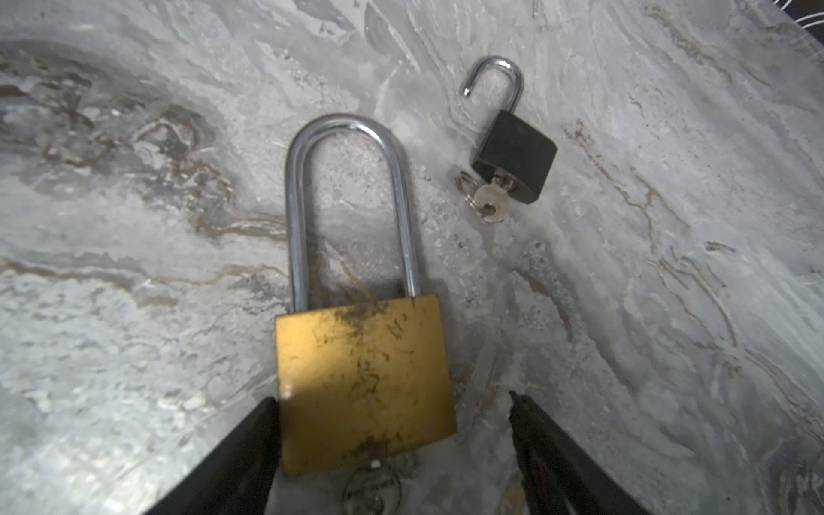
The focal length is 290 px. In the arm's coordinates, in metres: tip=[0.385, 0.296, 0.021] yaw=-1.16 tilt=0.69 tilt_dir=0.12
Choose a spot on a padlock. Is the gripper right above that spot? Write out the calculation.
Padlock: pixel (365, 390)
Where the gripper would land: (394, 414)
Offset right in the image ≈ -0.010 m
Offset up in the image ≈ 0.008 m
Image right, in the arm's axes = (cos(yaw), sin(yaw)) = (cos(-1.16), sin(-1.16)) = (0.399, -0.917)
Image up, in the arm's axes = (-sin(yaw), cos(yaw)) = (0.917, 0.399)
Move = offset right × image right + offset up × image up = -0.010 × (0.399, -0.917) + 0.008 × (0.917, 0.399) = (0.003, 0.012) m
Target = tip + move = (0.385, 0.296) + (0.003, 0.012) = (0.388, 0.308) m
Length of the move = √(0.003² + 0.012²) = 0.012 m
Lined up (within 0.02 m)? 0.012 < 0.02, so yes
